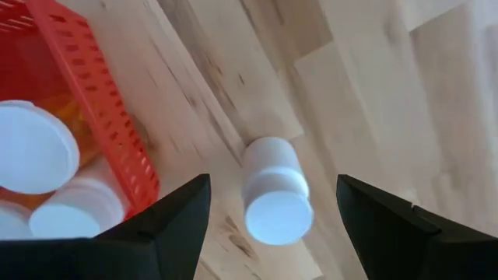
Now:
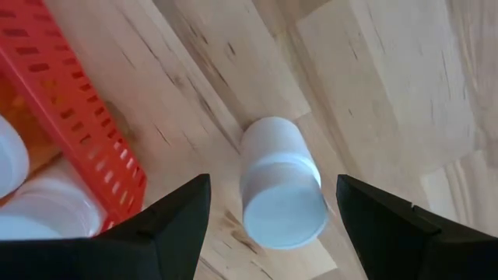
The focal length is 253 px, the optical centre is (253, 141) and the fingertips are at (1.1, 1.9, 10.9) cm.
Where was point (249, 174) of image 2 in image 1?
[249, 182]
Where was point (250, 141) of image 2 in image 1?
[252, 156]
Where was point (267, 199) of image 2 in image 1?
[265, 202]
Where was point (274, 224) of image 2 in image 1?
[269, 223]
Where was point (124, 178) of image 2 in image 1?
[144, 181]
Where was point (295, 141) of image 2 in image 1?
[289, 158]
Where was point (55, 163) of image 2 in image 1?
[92, 166]
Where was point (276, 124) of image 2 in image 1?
[274, 143]
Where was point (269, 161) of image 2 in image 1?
[267, 172]
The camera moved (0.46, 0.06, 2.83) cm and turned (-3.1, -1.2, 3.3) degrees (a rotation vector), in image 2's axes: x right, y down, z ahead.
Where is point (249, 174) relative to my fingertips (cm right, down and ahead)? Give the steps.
Match in image 1: (249, 182)
Lens distortion: small
Without the rotation = (249, 182) rotated by (3.1, 1.2, -3.3) degrees = (256, 168)
Shift in x = 256 − 249 = 7 px, too small to triangulate
Depth by eye ≈ 11.2 cm
Right of the camera = (x − centre x) × depth ÷ focal length = (249 − 253) × 11.2 ÷ 253 = -0.2 cm
Down from the camera = (y − centre y) × depth ÷ focal length = (174 − 141) × 11.2 ÷ 253 = 1.5 cm
Offset = (right, down, depth) − fingertips = (-0.2, 1.5, 11.2) − (1.1, 1.9, 10.9) = (-1.3, -0.4, 0.3) cm
Between the fingers? yes
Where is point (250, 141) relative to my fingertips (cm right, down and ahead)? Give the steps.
Match in image 1: (252, 156)
Lens distortion: small
Without the rotation = (252, 156) rotated by (3.1, 1.2, -3.3) degrees = (258, 142)
Shift in x = 258 − 250 = 8 px, too small to triangulate
Depth by eye ≈ 13.9 cm
Right of the camera = (x − centre x) × depth ÷ focal length = (250 − 253) × 13.9 ÷ 253 = -0.2 cm
Down from the camera = (y − centre y) × depth ÷ focal length = (141 − 141) × 13.9 ÷ 253 = 0.0 cm
Offset = (right, down, depth) − fingertips = (-0.2, 0.0, 13.9) − (1.1, 1.9, 10.9) = (-1.3, -1.9, 3.0) cm
Between the fingers? no
